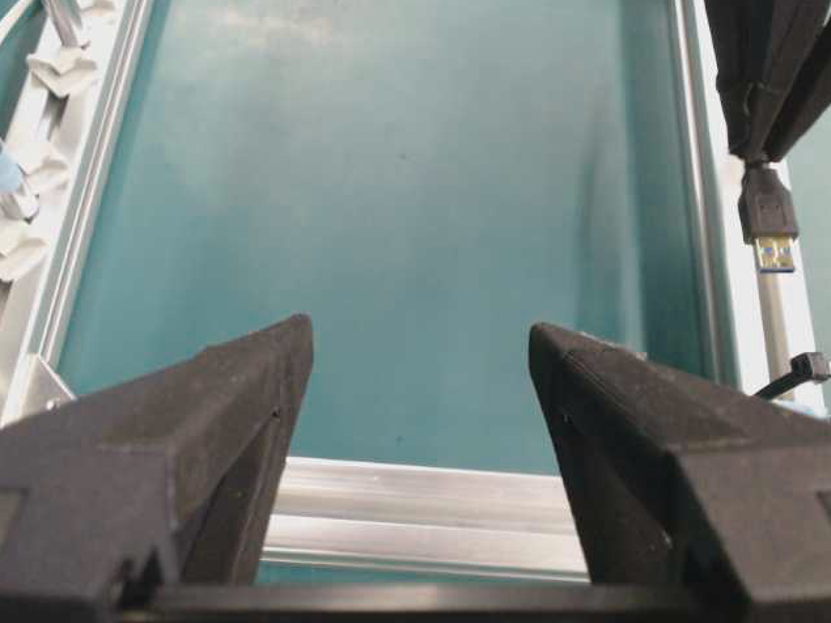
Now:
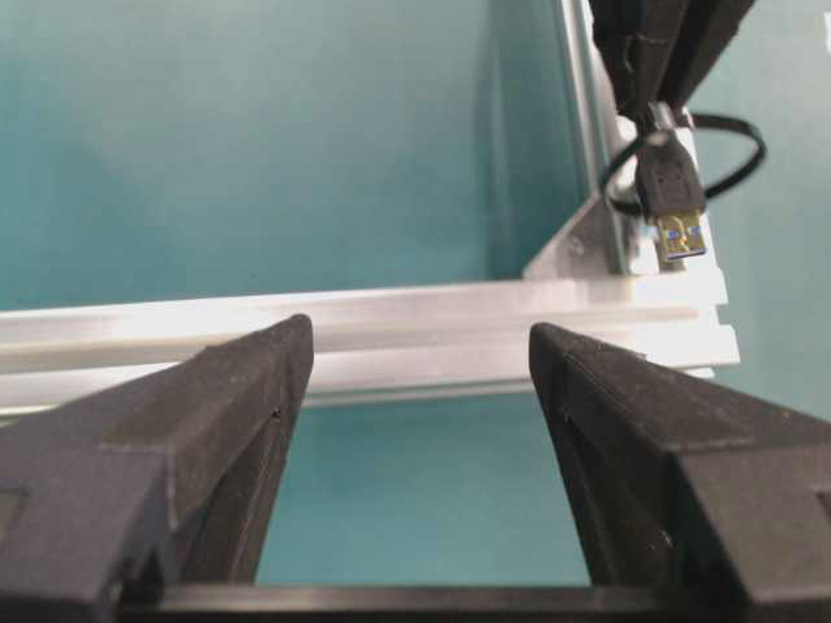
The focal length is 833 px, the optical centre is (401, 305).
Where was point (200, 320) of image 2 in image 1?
[361, 481]
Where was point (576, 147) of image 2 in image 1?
[704, 358]
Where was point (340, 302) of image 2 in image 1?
[488, 482]
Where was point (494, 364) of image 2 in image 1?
hidden
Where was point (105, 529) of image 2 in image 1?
on the gripper
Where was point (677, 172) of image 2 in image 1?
moved
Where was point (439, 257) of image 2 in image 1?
hidden
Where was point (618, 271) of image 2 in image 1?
hidden
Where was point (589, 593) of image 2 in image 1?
on the gripper
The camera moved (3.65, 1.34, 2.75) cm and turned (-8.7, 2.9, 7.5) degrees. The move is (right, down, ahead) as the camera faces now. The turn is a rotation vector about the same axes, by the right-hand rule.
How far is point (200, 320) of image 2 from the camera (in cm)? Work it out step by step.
Match in image 1: (361, 481)
Lens distortion: small
Without the rotation = (361, 481) rotated by (8.7, -2.9, -7.5) degrees = (335, 359)
Parallax in x = 335 - 200 = 135 px
Pixels from centre = 335 - 401 = -66 px
Depth = (focal length * move right - pixels from centre * move ahead) / parallax = (833 * 3.65 - (-66) * 2.75) / 135 = (3040.45 - (-181.5)) / 135 = 3221.95 / 135 = 23.9 cm
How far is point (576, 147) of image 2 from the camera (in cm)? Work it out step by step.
Match in image 1: (704, 358)
Lens distortion: small
Without the rotation = (704, 358) rotated by (8.7, -2.9, -7.5) degrees = (655, 195)
Parallax in x = 655 - 576 = 79 px
Pixels from centre = 655 - 401 = 254 px
Depth = (focal length * move right - pixels from centre * move ahead) / parallax = (833 * 3.65 - 254 * 2.75) / 79 = (3040.45 - 698.5) / 79 = 2341.95 / 79 = 29.6 cm
